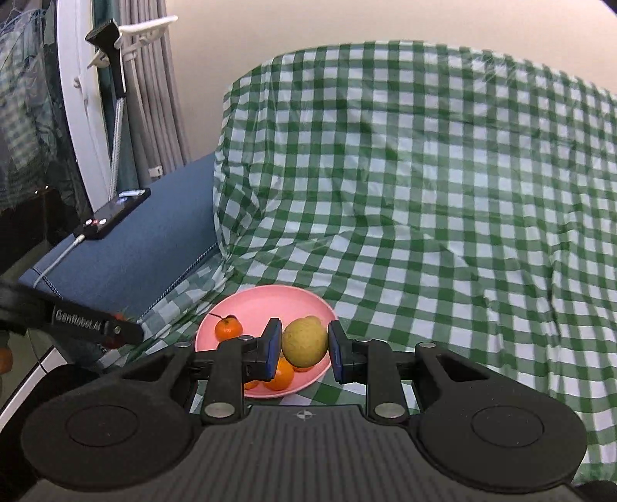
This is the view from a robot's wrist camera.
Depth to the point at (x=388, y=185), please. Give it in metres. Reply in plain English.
Relative to the camera, the point at (x=388, y=185) sits at a depth of 0.608 m.
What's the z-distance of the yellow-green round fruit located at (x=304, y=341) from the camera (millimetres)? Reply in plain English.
The yellow-green round fruit located at (x=304, y=341) has a depth from the camera of 125 mm.
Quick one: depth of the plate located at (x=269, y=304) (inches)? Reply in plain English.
Seen from the camera, the plate located at (x=269, y=304) lies at a depth of 17.4 in.
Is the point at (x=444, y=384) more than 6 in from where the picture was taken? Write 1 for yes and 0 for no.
0
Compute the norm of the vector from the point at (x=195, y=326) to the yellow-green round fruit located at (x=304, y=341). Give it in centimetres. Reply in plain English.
The 3D distance between the point at (x=195, y=326) and the yellow-green round fruit located at (x=304, y=341) comes to 33.5 cm.
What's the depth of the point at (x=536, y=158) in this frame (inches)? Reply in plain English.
The camera is separated from the point at (x=536, y=158) by 19.2 in.
